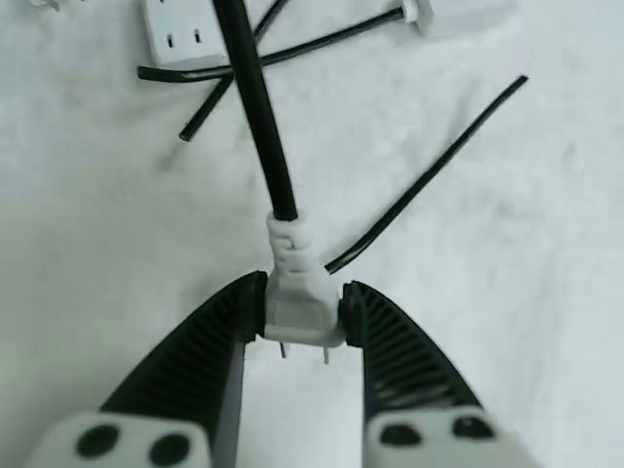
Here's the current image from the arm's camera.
Q1. Which of the white outlet socket seen at (186, 33) or the white two-prong plug seen at (301, 310) is the shorter distance from the camera?
1. the white outlet socket
2. the white two-prong plug
A1. 2

Q2. How far does point (427, 229) lie from the point of view of this shot?
1. 10 cm
2. 14 cm
3. 7 cm
4. 21 cm
A2. 4

Q3. Point (153, 144) is how far from the white outlet socket seen at (186, 33)?
1. 4 cm
2. 5 cm
A3. 2

Q4. camera to point (153, 144) distance pls
1. 38 cm
2. 67 cm
3. 12 cm
4. 21 cm
A4. 4

